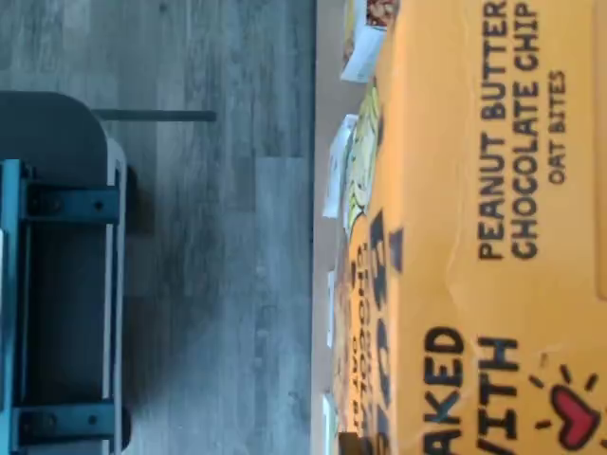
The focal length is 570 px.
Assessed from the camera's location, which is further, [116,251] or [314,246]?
[314,246]

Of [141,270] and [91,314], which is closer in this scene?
[91,314]

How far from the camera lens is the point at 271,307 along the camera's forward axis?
1016 mm

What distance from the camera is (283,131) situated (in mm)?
1044

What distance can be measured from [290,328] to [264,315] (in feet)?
0.173

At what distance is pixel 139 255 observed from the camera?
1006 mm

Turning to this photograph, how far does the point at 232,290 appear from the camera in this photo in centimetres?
101.3

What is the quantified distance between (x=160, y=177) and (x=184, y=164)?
48mm

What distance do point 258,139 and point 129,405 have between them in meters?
0.514

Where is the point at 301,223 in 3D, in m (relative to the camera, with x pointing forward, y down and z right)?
(1.033, -0.027, -0.019)

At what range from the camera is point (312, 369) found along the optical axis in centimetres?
94.9

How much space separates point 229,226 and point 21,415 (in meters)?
0.485

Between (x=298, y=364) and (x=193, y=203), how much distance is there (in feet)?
1.122

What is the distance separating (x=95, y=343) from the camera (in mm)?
663

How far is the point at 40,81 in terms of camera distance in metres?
1.021

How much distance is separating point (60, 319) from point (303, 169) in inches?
20.38

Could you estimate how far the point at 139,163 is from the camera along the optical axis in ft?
3.346

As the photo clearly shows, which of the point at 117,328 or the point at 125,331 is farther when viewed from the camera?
the point at 125,331

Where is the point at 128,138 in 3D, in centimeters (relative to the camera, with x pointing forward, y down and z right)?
(102.3, -17.6, -32.6)

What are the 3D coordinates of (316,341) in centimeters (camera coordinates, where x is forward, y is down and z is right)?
(94.4, 17.1, 0.8)

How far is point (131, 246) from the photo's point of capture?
100.7cm
